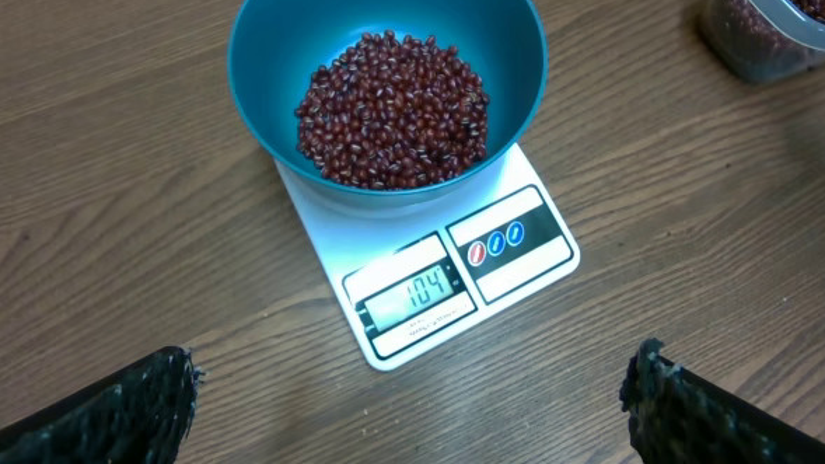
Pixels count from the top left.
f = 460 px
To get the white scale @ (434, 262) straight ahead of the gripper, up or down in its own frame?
Go down.

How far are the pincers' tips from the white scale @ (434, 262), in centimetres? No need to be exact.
That's about 19 centimetres.

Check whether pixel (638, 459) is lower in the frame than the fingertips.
Yes.

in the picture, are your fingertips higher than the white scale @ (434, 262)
No.

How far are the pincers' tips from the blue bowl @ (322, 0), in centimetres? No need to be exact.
That's about 26 centimetres.

